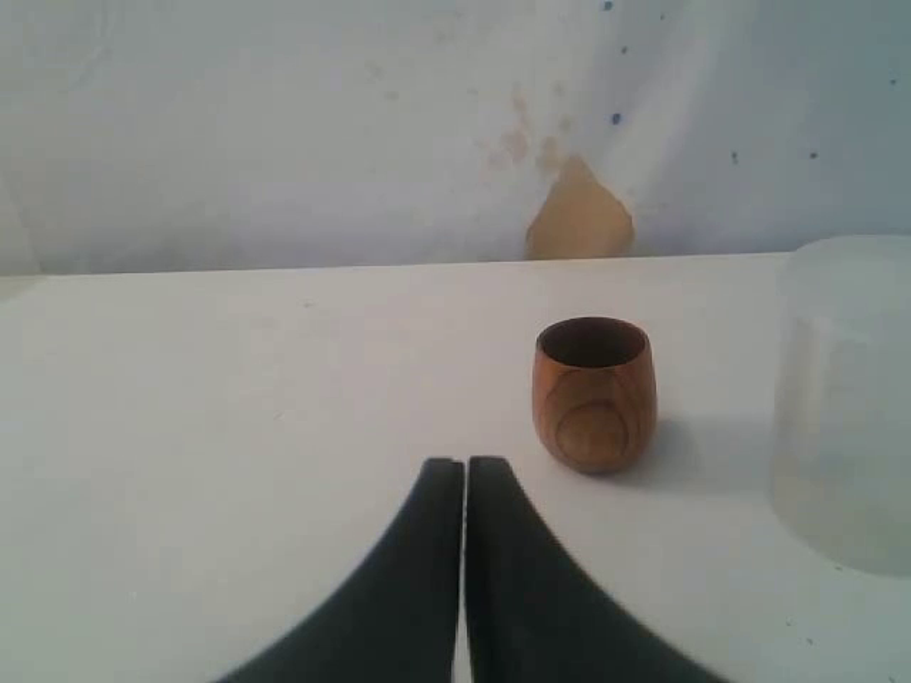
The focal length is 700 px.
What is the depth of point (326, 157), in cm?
76.4
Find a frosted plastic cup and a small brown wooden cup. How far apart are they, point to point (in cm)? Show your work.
Frosted plastic cup: at (843, 397), depth: about 46.9 cm
Small brown wooden cup: at (592, 383), depth: about 38.7 cm
Gap in the image plane: about 18.2 cm
Depth gap = 46.9 - 38.7 = 8.2 cm
Straight-line distance = sqrt(gap in the image plane^2 + depth gap^2) = sqrt(18.2^2 + 8.2^2) = 20.0 cm
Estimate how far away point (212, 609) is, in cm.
35.5
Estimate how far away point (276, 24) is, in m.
0.707
